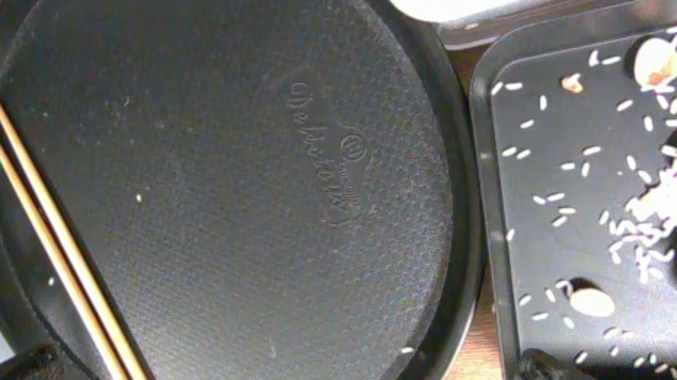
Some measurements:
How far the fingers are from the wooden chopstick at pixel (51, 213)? 11.6 inches.
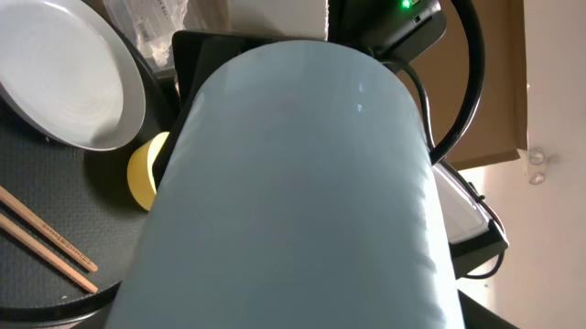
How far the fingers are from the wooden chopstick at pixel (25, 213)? 11.4 inches.
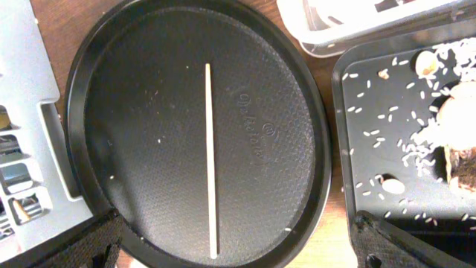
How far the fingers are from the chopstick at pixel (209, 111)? 7.7 inches.
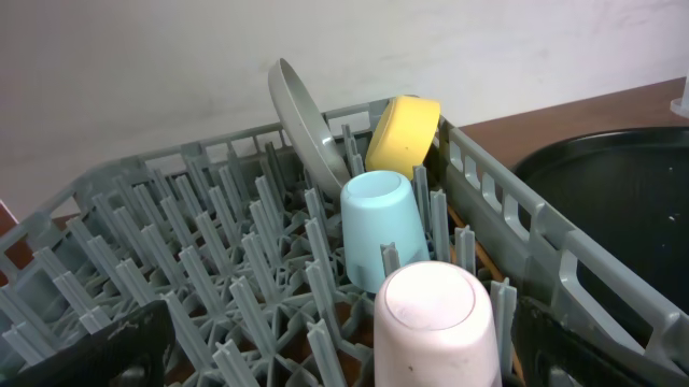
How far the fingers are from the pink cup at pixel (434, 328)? 3.2 inches.
